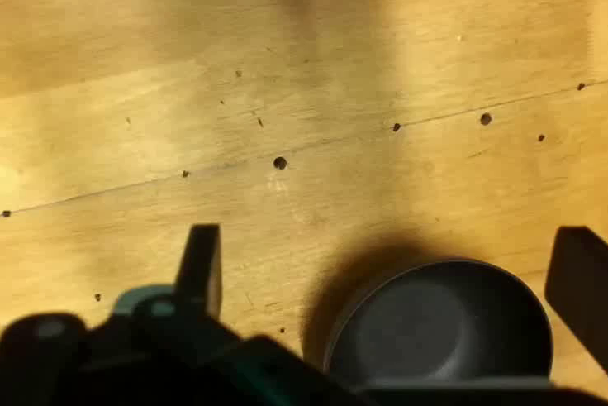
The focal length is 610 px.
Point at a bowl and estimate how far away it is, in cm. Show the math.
Location: (503, 325)
Opposite edges: (338, 326), (547, 319)
Size in pixels = √((547 - 338)² + (326 - 319)²) = 209 px
Physical size ≈ 16.4 cm
Depth = focal length · physical size / size in pixels = 610 · 16.4 / 209 = 47.9 cm
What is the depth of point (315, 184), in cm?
48.6
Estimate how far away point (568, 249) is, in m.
0.151
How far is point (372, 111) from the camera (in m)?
0.479
